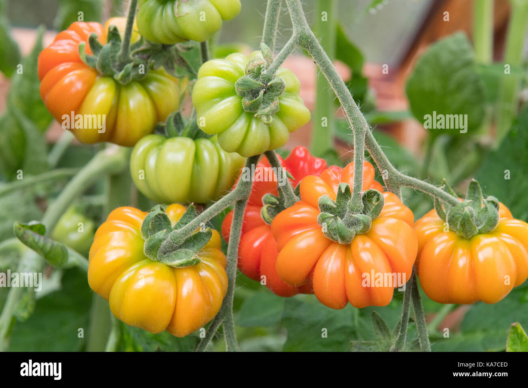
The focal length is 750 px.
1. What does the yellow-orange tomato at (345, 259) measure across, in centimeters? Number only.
7.2
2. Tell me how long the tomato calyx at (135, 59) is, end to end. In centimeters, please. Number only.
6.4
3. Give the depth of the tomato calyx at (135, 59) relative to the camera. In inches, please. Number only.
17.1
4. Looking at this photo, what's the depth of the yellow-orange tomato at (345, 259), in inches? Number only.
14.6
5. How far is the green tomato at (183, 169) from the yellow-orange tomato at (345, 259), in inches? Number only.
4.3
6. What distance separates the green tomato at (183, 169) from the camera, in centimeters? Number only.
42.3
